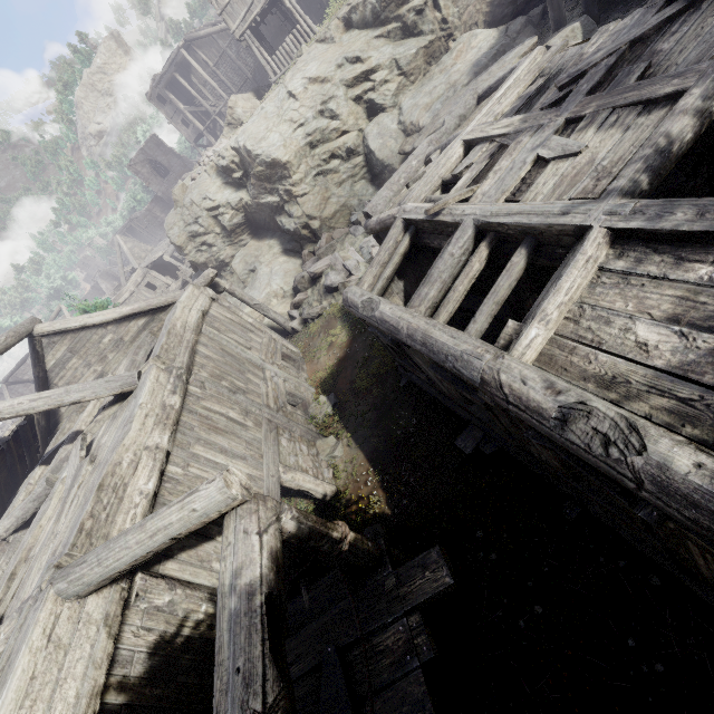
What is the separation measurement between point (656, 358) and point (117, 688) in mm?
6337

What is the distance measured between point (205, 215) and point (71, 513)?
17602 millimetres

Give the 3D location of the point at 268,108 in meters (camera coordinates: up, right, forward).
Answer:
(11.68, -4.17, 16.80)

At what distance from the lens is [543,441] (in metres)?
4.11

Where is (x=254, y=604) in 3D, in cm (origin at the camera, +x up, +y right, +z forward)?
(-221, -91, 319)

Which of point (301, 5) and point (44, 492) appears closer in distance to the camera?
point (44, 492)

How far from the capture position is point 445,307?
5789mm

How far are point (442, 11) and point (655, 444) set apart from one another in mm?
20439

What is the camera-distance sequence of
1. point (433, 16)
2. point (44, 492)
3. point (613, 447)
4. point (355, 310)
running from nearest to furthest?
point (613, 447) → point (355, 310) → point (44, 492) → point (433, 16)

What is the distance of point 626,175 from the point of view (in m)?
4.10

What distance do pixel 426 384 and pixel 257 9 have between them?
2362cm

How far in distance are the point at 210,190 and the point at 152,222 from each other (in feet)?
146

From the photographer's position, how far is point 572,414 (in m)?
3.23

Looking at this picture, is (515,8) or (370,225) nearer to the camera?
(370,225)

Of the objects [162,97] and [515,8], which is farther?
[162,97]

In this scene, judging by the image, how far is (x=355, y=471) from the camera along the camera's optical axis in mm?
9336

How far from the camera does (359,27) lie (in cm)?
1636

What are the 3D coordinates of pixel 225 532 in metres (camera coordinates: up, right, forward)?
(-1.87, -1.40, 3.81)

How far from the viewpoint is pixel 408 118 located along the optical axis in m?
14.8

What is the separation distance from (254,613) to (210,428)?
519 centimetres

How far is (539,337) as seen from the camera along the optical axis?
4.10m

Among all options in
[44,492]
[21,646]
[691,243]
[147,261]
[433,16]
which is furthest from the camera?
[147,261]

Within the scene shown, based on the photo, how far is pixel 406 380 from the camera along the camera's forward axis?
9.41 meters
